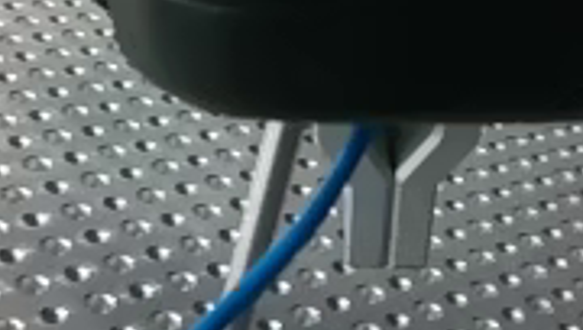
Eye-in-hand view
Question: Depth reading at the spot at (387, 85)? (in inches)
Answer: 3.4 inches

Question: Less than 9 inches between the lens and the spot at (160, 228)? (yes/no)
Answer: No

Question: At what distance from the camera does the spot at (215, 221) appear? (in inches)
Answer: 13.2 inches

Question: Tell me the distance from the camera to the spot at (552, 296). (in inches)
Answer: 13.7 inches

